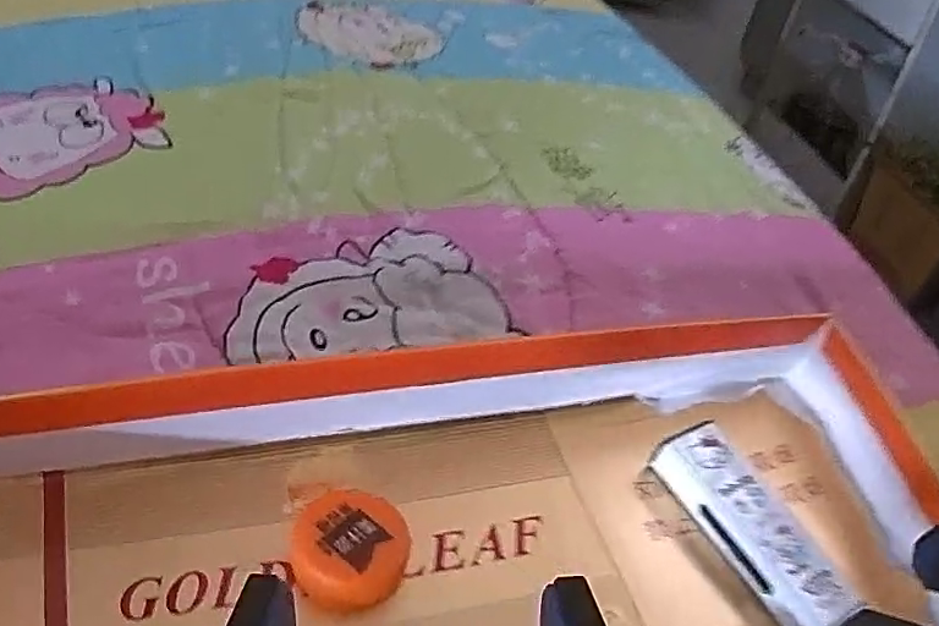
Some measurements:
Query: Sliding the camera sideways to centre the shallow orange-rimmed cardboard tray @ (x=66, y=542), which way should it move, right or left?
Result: left
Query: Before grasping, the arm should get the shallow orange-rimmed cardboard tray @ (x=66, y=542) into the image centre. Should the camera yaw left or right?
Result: left
